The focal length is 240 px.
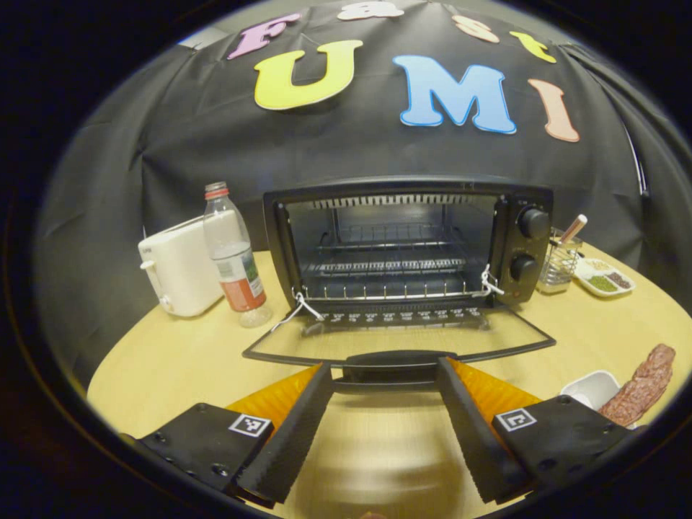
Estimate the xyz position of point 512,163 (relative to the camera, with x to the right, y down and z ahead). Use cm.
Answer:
(45.4, -31.3, 46.9)

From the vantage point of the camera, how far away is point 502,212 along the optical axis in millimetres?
200

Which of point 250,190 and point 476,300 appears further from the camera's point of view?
point 250,190

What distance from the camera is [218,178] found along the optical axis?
0.574 m

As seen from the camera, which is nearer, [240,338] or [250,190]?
[240,338]

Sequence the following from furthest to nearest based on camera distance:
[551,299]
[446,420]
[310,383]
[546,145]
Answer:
[546,145], [551,299], [446,420], [310,383]

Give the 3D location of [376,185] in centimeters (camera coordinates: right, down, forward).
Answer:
(2.8, -8.0, 20.9)

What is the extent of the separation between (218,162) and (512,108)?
891 millimetres

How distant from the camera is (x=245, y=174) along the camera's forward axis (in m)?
0.569

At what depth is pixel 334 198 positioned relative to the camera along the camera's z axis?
0.732 feet

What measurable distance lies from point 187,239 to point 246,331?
0.209 m

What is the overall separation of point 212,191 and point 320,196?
0.150 m

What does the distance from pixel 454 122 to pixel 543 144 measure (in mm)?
312

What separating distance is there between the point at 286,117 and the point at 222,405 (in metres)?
0.684

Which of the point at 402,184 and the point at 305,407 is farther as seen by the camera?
the point at 402,184

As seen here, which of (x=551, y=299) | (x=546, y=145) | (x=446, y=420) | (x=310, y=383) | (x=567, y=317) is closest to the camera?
(x=310, y=383)

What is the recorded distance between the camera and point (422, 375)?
0.440 ft

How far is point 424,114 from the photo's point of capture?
0.461m

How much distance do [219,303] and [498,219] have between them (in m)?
0.510

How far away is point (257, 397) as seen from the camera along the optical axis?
93mm

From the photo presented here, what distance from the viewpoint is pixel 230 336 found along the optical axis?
0.321m

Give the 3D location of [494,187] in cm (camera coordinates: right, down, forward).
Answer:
(14.6, -8.5, 18.6)

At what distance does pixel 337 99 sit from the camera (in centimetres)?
46.7
